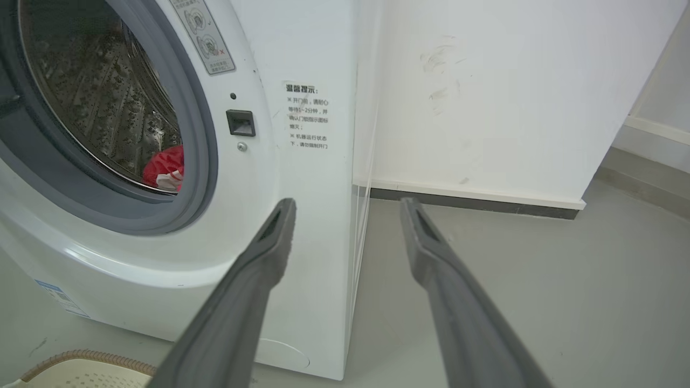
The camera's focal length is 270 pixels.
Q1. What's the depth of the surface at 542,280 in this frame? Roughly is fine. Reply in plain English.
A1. The surface at 542,280 is at a depth of 658mm.

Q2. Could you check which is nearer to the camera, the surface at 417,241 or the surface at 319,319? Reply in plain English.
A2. The surface at 417,241 and the surface at 319,319 differ in depth, and the closer of them is the surface at 417,241.

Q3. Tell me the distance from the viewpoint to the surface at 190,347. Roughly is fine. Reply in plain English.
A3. Looking through the camera, the surface at 190,347 is about 56mm away.

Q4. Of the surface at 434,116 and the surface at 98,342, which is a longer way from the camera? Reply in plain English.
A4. Of the pair the surface at 434,116 and the surface at 98,342, the one farther out is the surface at 434,116.

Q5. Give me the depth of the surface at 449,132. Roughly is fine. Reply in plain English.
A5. The surface at 449,132 appears at a camera distance of 768mm.

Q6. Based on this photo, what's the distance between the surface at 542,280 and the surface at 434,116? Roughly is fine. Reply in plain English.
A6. Measured point to point, the surface at 542,280 and the surface at 434,116 are 512mm apart.

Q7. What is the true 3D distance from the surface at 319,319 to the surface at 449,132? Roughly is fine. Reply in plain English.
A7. In the real scene, the surface at 319,319 and the surface at 449,132 are separated by 635mm, point to point.

